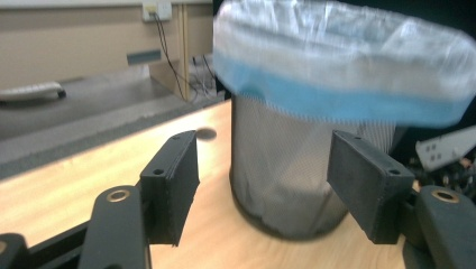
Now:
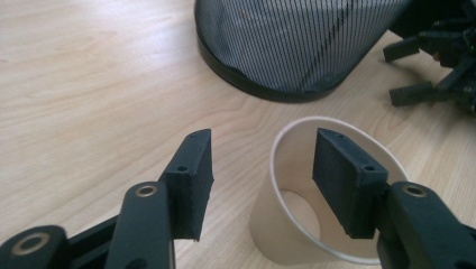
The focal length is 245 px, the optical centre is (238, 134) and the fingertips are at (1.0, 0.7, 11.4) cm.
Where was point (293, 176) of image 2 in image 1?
out of view
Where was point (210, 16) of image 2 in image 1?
[240, 184]
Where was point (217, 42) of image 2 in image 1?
[246, 200]
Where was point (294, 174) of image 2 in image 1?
out of view
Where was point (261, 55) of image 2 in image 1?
[280, 211]
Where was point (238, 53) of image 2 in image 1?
[263, 208]
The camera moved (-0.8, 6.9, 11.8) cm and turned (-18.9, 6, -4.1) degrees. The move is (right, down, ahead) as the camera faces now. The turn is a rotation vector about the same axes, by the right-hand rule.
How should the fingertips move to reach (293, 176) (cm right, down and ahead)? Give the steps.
In image 1: out of view, so can't triangulate
Depth by eye ≈ 18.2 cm
Right of the camera = (x - centre x) * depth / focal length = (293 - 238) * 18.2 / 245 = 4.1 cm
Down from the camera = (y - centre y) * depth / focal length = (176 - 134) * 18.2 / 245 = 3.1 cm
From the fingertips = (right, down, depth) - fingertips = (4.1, 3.1, 18.2) - (1.0, 0.7, 11.4) = (3.1, 2.4, 6.8) cm
Would closing now pinch that exact spot? no
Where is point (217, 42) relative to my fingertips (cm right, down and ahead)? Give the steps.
In image 1: (246, 200)
Lens distortion: small
With the camera's turn undone = (246, 200) rotated by (18.9, -6, 4.1) degrees = (219, 117)
Disparity in y = 117 - 42 = 75 px
Pixels from centre = 117 - 134 = -17 px
Depth = (focal length * move down - pixels from centre * move ahead) / disparity = (245 * 6.9 - (-17) * 11.8) / 75 = (1690.5 - (-200.6)) / 75 = 1891.1 / 75 = 25.2 cm
Right of the camera = (x - centre x) * depth / focal length = (217 - 238) * 25.2 / 245 = -2.2 cm
Down from the camera = (y - centre y) * depth / focal length = (42 - 134) * 25.2 / 245 = -9.5 cm
From the fingertips = (right, down, depth) - fingertips = (-2.2, -9.5, 25.2) - (1.0, 0.7, 11.4) = (-3.2, -10.2, 13.8) cm
Would closing now pinch that exact spot? no
